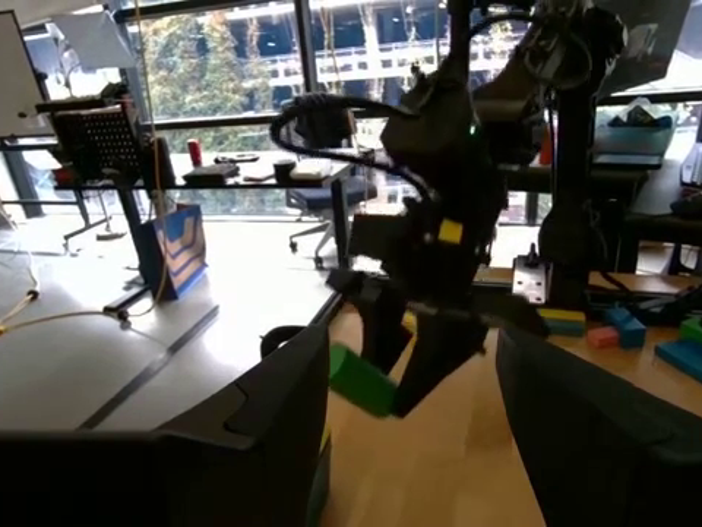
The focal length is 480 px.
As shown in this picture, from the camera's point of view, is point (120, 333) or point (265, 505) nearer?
point (265, 505)

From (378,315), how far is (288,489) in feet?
0.956

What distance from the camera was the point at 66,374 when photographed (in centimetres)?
226.8

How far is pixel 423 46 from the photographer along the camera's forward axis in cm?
323.4

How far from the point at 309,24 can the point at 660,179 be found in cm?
291.3

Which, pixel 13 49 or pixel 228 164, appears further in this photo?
pixel 13 49

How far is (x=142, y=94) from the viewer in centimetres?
366.3

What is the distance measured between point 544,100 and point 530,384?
0.393 meters

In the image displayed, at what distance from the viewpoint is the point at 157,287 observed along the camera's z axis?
9.662 ft

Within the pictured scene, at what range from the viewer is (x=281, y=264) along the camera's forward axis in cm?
331.0

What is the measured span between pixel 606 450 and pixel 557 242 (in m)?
0.659

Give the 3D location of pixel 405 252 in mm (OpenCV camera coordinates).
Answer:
(36, -7, 312)

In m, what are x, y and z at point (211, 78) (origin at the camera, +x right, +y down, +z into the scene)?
(-1.059, -1.404, 3.607)

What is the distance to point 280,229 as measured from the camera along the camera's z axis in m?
3.681

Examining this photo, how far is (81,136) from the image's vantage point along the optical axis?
7.630 ft

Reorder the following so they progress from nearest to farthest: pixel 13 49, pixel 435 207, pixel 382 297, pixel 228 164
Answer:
pixel 435 207 < pixel 382 297 < pixel 228 164 < pixel 13 49

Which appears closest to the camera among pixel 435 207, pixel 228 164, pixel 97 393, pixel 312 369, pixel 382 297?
pixel 312 369

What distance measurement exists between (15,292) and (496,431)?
3.579 meters

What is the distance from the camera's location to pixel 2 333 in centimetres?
268.8

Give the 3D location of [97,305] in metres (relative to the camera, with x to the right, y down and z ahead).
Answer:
(-1.563, 0.257, 2.922)

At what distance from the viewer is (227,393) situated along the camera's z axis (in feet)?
0.231

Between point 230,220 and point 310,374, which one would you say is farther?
point 230,220

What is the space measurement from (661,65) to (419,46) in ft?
7.500
